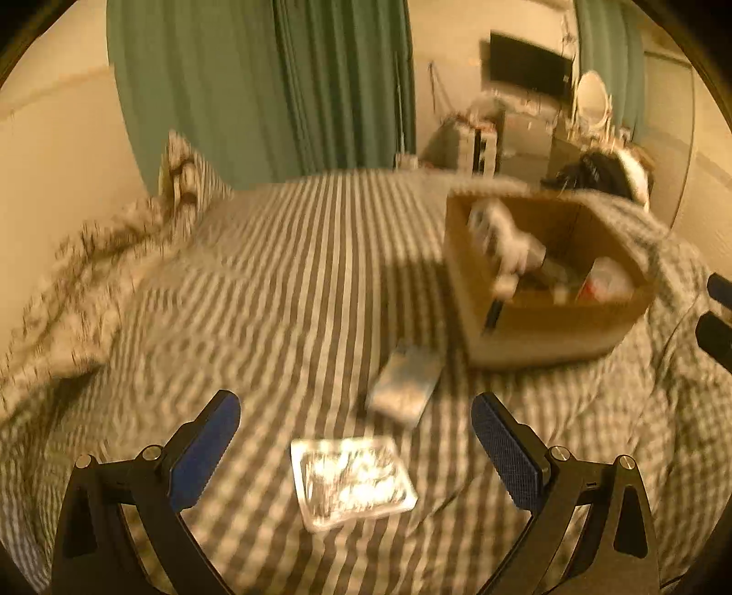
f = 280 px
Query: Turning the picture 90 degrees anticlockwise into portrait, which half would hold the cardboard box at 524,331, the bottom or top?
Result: Top.
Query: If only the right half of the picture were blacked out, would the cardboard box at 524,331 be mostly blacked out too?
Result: Yes.
